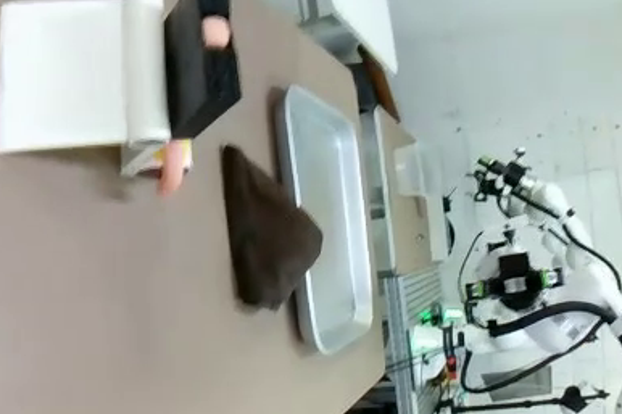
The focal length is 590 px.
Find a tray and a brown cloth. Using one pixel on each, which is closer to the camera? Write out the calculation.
Tray: at (316, 142), depth ≈ 87.9 cm
Brown cloth: at (274, 239), depth ≈ 62.5 cm
Compare the depths: 62.5 < 87.9
Closer: brown cloth
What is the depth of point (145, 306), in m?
0.461
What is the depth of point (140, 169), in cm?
45.3
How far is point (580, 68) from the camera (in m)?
3.300
